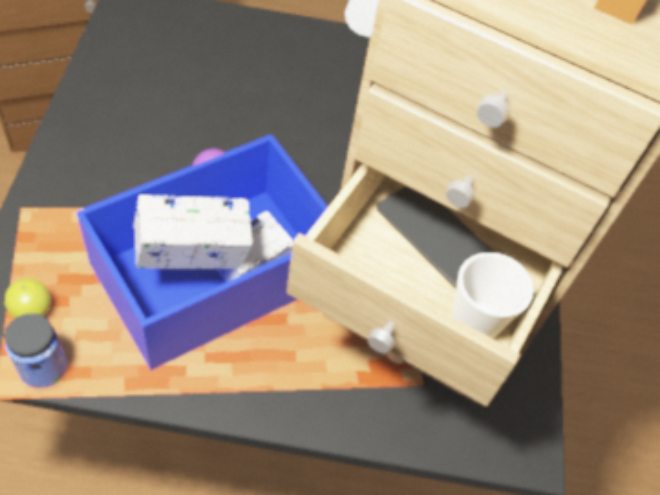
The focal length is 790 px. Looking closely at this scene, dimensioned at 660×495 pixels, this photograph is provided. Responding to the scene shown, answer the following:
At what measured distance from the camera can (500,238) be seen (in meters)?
0.94

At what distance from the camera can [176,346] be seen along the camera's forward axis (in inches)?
40.50

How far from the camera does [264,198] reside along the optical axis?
1232 millimetres

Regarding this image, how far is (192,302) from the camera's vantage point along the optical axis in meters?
0.97

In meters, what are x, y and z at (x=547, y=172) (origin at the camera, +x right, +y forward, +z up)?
(0.197, 0.730, 0.067)

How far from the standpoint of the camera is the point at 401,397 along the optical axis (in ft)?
3.48

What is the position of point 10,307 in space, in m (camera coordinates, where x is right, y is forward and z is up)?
(-0.426, 1.027, -0.080)

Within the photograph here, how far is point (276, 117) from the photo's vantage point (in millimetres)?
1341

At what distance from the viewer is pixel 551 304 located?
2.823ft

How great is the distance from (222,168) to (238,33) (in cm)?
42.4

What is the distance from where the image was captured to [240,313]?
1.06 meters

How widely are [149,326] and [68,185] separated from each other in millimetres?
369

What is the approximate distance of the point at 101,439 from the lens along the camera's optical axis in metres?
1.74

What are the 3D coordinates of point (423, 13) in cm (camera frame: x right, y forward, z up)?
(7.7, 67.7, 19.5)

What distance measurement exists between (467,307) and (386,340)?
9.3cm
